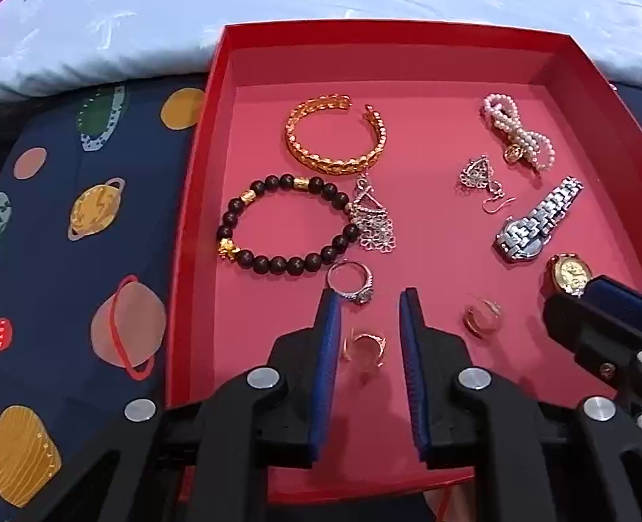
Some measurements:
From the viewpoint of this photo, the spot at pixel (53,276) is 19 cm away.
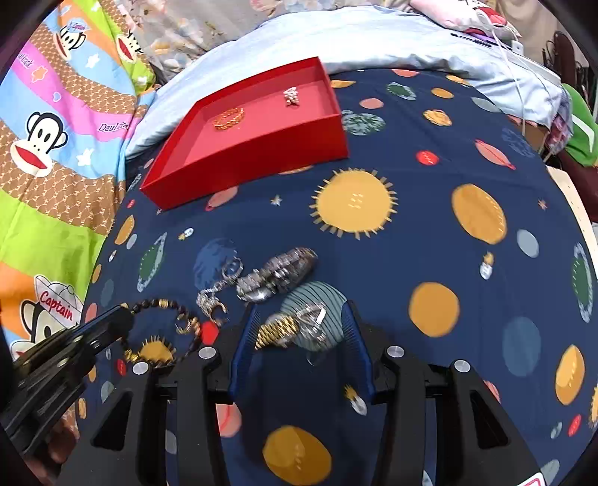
From the viewpoint of this photo, the spot at pixel (168,150) is 27 cm away.
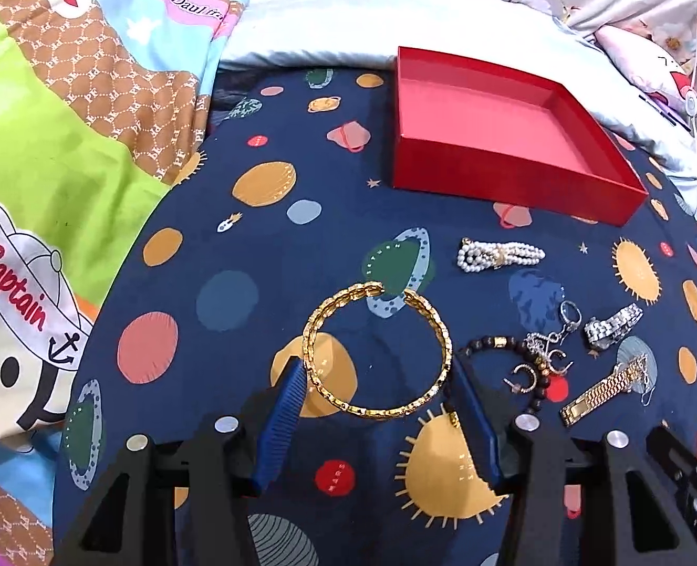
From the viewpoint of this photo, the spot at pixel (452,342) is 18 cm away.
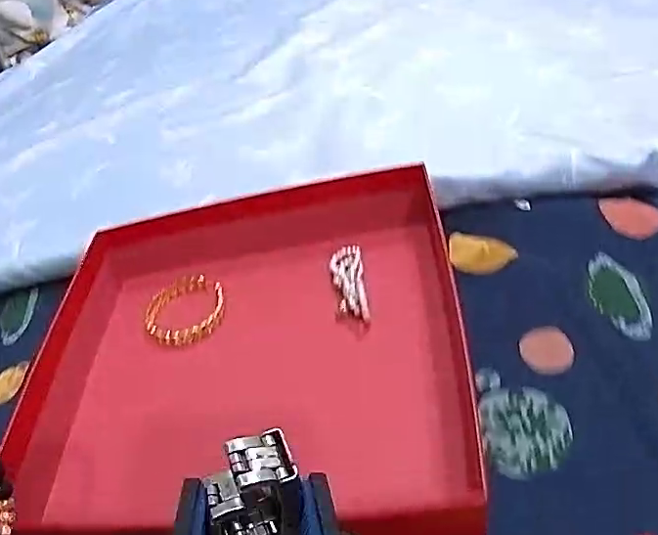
From the viewpoint of this photo, the spot at pixel (339,59) is 60 cm away.
